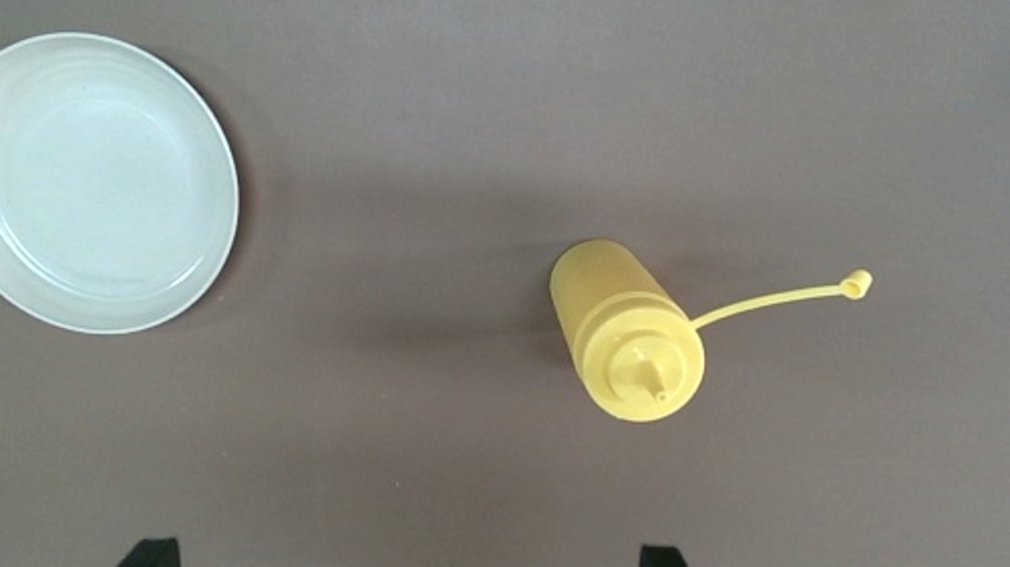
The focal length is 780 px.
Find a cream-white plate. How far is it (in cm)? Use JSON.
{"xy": [89, 187], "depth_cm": 52.8}
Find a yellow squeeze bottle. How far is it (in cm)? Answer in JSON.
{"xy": [634, 342], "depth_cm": 38.0}
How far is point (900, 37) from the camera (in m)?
0.505
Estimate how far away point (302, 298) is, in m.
0.553
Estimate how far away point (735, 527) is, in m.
0.597
